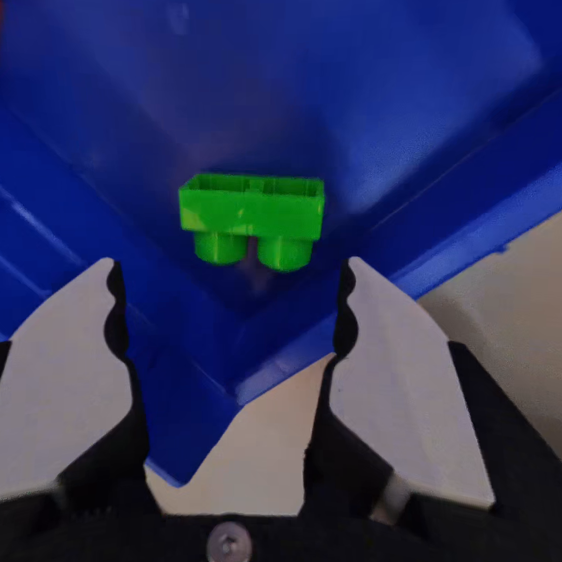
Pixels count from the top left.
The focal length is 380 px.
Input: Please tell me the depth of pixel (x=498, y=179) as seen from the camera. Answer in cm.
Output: 15.3 cm
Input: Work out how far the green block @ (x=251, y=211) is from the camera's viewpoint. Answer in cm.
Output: 15.7 cm
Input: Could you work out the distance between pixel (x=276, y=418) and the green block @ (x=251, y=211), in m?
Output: 0.162 m
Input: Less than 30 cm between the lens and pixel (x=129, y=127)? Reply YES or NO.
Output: YES
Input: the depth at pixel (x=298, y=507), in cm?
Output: 29.8 cm
